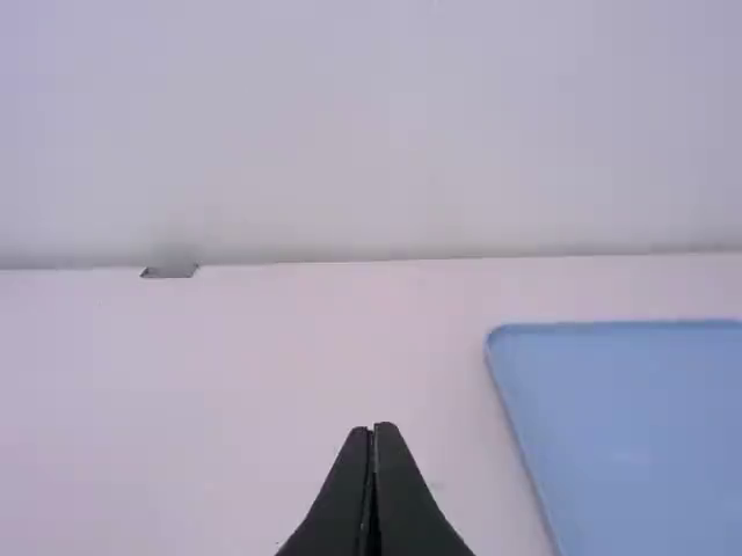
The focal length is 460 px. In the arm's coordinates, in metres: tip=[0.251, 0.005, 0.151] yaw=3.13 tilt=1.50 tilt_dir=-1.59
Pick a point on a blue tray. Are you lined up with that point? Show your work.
Blue tray: pixel (626, 429)
Where the gripper would land if it went straight down: below the picture
Error right in the picture ≈ 0.188 m
Error up in the picture ≈ 0.175 m
Picture right, in the arm's axes = (cos(yaw), sin(yaw)) = (cos(3.13), sin(3.13)) = (-1.000, 0.012)
Picture up, in the arm's axes = (-sin(yaw), cos(yaw)) = (-0.012, -1.000)
Move = error right × picture right + error up × picture up = 0.188 × (-1.000, 0.012) + 0.175 × (-0.012, -1.000) = (-0.190, -0.173) m
New position = tip + move = (0.251, 0.005) + (-0.190, -0.173) = (0.061, -0.168) m
Distance to move = √((-0.190)² + (-0.173)²) = 0.257 m
Lined up (within 0.02 m)? 0.257 ≥ 0.02, so no
